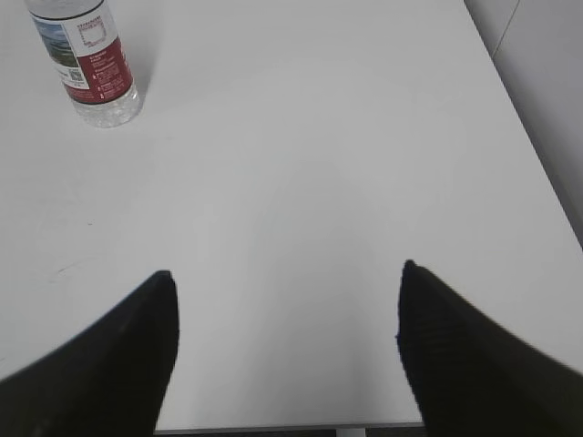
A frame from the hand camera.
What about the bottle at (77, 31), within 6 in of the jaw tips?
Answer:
no
